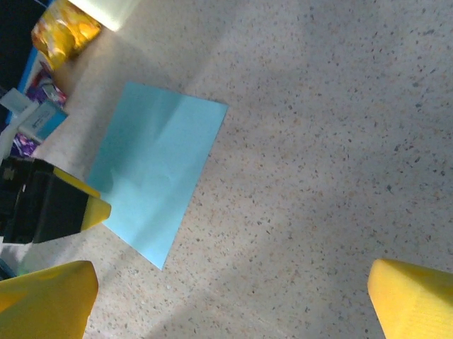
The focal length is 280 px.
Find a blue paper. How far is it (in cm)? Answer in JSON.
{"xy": [163, 131], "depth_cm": 34.7}
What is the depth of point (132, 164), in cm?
36.4
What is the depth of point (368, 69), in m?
0.235
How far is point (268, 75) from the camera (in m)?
0.285
